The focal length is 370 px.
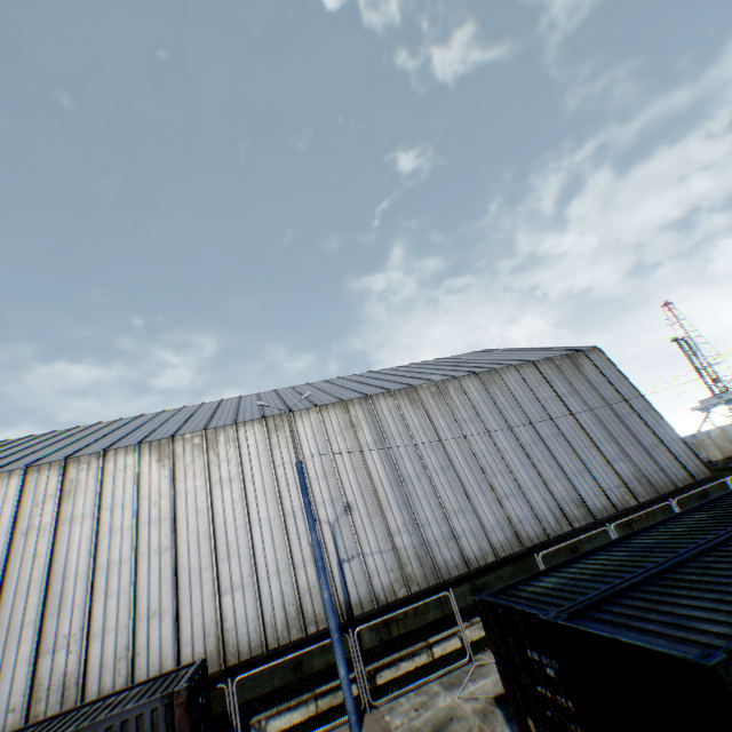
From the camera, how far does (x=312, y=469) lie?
1769 cm

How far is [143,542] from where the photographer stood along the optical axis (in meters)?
14.9

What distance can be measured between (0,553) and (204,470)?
751 centimetres

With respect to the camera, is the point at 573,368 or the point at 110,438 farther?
the point at 573,368

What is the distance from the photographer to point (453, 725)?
9.27 metres

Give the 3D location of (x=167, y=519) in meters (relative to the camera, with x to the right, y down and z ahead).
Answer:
(-8.41, 6.52, 15.52)

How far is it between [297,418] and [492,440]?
34.8 feet

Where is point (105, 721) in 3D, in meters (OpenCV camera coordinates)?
(-5.73, 7.82, 8.06)

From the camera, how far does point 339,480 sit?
685 inches

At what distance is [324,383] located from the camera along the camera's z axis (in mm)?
30312

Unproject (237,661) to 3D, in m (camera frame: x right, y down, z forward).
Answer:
(-4.57, 10.50, 12.99)

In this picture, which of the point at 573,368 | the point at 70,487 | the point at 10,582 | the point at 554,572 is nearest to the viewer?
the point at 554,572

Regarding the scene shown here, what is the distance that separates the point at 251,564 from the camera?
48.9ft

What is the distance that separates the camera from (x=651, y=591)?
6.04 meters

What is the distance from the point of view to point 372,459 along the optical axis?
725 inches

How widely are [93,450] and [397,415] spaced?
15.1 metres

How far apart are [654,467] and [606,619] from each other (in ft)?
63.6

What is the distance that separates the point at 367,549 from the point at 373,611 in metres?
2.26

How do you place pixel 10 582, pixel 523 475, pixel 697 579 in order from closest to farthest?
1. pixel 697 579
2. pixel 10 582
3. pixel 523 475

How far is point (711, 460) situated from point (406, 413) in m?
35.3

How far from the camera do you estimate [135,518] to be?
50.1ft

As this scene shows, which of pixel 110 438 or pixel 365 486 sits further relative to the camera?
pixel 110 438

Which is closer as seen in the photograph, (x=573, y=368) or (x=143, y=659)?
(x=143, y=659)
